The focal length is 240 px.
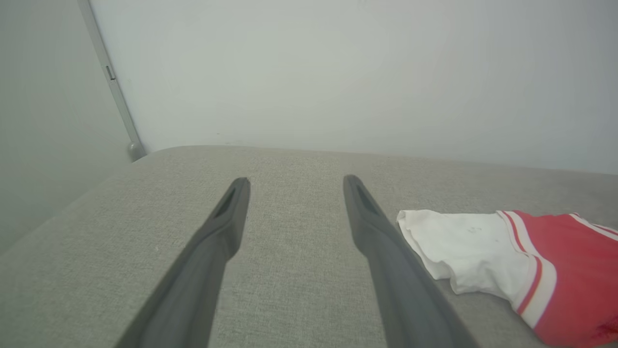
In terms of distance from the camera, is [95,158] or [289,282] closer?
[289,282]

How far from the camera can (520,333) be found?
0.545 feet

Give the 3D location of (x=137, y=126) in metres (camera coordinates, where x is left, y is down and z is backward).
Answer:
(0.516, -0.120, -0.707)

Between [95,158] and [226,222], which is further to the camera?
[95,158]

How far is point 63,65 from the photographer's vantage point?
0.496 metres

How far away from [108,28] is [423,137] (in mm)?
836

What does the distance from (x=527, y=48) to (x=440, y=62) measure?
175 millimetres

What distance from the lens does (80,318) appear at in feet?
0.583

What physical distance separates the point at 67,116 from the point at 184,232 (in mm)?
526

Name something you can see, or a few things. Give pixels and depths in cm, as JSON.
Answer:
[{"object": "pale wall", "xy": [338, 73], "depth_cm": 54.7}]

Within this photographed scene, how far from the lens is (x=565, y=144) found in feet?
1.778

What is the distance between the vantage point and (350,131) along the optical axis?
0.612 metres

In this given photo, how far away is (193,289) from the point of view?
61 millimetres

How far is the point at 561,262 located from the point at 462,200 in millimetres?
113

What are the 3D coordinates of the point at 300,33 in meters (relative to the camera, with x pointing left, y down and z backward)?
(0.016, -0.294, -0.518)

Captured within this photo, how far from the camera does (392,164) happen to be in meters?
0.394

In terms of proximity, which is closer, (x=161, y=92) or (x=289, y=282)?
(x=289, y=282)

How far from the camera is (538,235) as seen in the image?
0.233m
